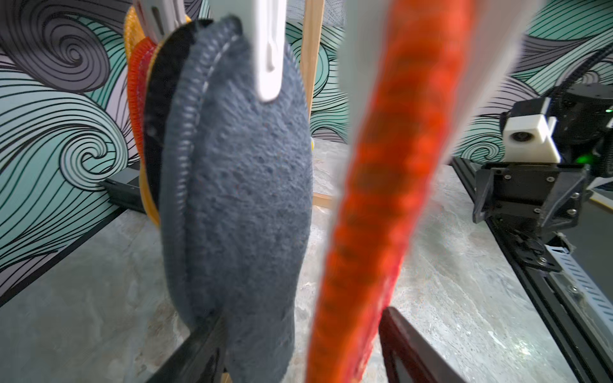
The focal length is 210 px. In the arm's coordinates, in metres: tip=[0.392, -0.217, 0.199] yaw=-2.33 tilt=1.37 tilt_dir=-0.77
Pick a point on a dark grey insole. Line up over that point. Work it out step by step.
Dark grey insole: at (245, 199)
Spot straight below the gripper: below the image
Gap right in the image: about -0.024 m
Gap up in the image: about 0.021 m
Image right, in the arm's axes = (cos(yaw), sin(yaw)) = (cos(-2.33), sin(-2.33)) = (-0.688, -0.725)
Image up, in the arm's axes = (-sin(yaw), cos(yaw)) = (0.725, -0.688)
Move = gap right * image right + gap up * image up = -0.024 * (-0.688, -0.725) + 0.021 * (0.725, -0.688) = (0.032, 0.003) m
Target = tip + move = (0.392, -0.217) + (0.032, 0.003) = (0.424, -0.214) m
Length of the move = sqrt(0.032^2 + 0.003^2) = 0.032 m
Lined up before the move (within 0.02 m)? 0.032 >= 0.02, so no
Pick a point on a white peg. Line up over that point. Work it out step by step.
White peg: at (269, 49)
Spot straight below the gripper: below the image
Gap right in the image: about -0.016 m
Gap up in the image: about 0.041 m
Image right, in the arm's axes = (cos(yaw), sin(yaw)) = (cos(-2.33), sin(-2.33)) = (-0.688, -0.725)
Image up, in the arm's axes = (-sin(yaw), cos(yaw)) = (0.725, -0.688)
Move = gap right * image right + gap up * image up = -0.016 * (-0.688, -0.725) + 0.041 * (0.725, -0.688) = (0.041, -0.017) m
Target = tip + move = (0.392, -0.217) + (0.041, -0.017) = (0.433, -0.234) m
Length of the move = sqrt(0.041^2 + (-0.017)^2) = 0.044 m
Lined up before the move (within 0.02 m)? 0.044 >= 0.02, so no
